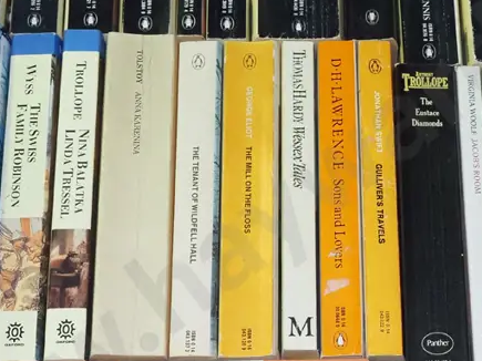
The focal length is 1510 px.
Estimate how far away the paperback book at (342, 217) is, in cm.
83.6
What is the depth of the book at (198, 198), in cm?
83.3
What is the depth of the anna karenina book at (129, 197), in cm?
82.4
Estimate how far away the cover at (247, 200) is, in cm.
83.3
